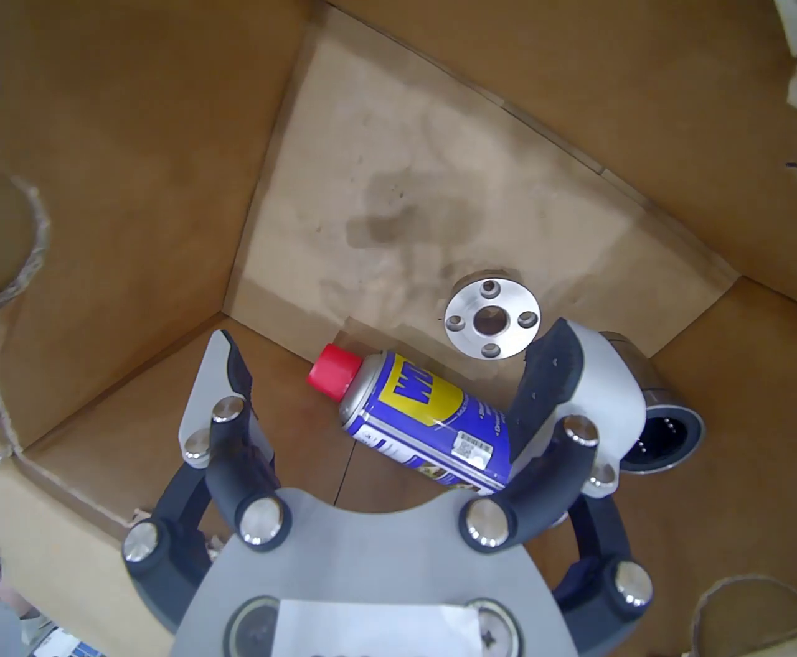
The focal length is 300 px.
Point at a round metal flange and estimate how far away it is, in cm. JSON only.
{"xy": [493, 320], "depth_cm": 20.3}
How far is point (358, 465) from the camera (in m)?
0.21
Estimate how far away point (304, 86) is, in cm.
17.2
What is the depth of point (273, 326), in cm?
25.1
